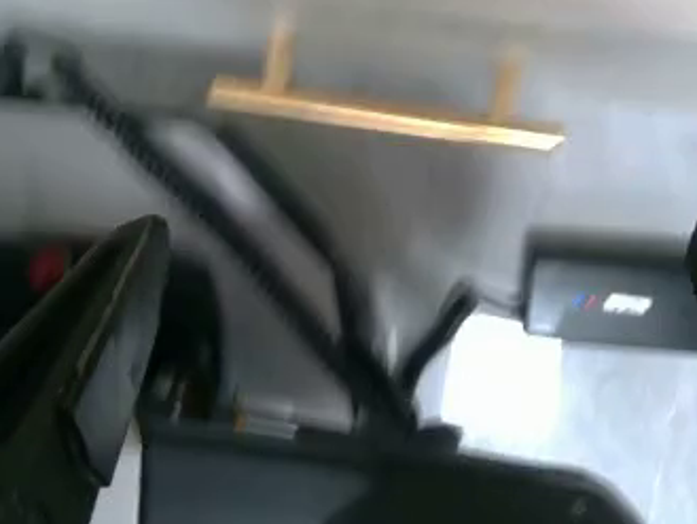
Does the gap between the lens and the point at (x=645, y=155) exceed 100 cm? No.
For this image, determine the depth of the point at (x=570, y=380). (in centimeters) Roughly 79.4 cm.
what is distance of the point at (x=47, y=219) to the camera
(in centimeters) Close to 59.5 cm.
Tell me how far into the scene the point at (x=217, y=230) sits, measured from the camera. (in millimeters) Close to 521 mm.
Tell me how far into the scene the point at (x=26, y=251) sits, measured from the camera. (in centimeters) It's roughly 60.2 cm from the lens.
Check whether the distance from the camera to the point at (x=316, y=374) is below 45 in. Yes.
